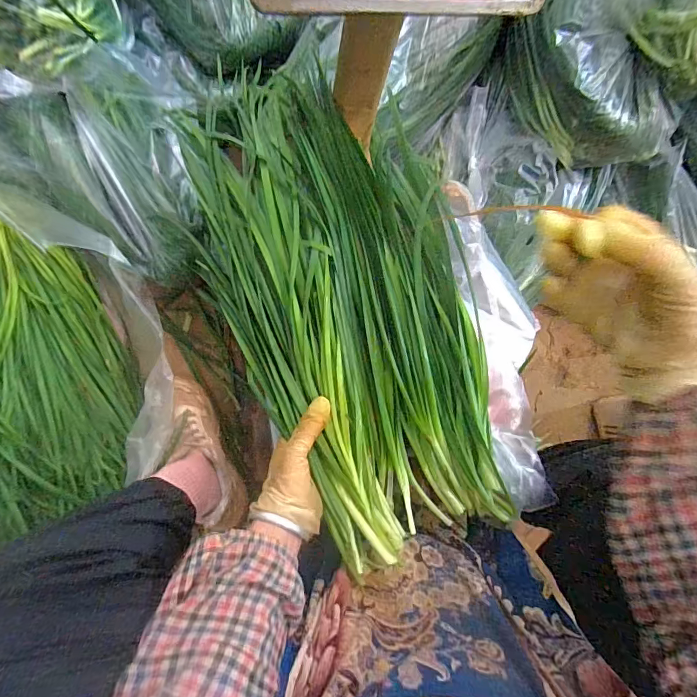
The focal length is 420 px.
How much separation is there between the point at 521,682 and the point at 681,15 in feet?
2.35

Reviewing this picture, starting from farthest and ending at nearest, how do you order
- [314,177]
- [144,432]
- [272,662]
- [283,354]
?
[144,432] → [314,177] → [283,354] → [272,662]

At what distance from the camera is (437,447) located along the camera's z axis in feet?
1.48

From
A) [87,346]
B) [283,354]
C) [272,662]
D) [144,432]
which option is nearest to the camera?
[272,662]

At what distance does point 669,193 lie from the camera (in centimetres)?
63.9

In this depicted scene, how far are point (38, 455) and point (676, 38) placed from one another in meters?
1.00

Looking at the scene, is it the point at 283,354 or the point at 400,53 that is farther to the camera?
the point at 400,53

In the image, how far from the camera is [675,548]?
252 millimetres

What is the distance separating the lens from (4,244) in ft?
1.92

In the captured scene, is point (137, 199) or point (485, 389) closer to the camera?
point (485, 389)

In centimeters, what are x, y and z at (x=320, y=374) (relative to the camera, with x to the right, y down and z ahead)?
(-2.9, 2.6, 42.9)

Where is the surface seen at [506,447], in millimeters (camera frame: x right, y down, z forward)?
(173, 109, 458)

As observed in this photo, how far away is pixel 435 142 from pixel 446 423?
46.3 centimetres

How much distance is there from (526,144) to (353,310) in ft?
1.21

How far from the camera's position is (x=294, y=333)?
436 millimetres

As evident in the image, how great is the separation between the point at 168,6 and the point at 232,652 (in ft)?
2.61

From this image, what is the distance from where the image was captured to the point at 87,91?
56.8cm

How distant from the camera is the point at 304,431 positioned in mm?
386

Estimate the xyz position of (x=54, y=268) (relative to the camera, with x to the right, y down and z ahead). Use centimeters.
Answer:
(-43.0, -11.7, 61.1)

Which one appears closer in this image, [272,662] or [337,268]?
[272,662]

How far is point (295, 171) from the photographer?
495mm

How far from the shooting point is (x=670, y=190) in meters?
0.64

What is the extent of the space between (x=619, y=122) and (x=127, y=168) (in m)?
0.65
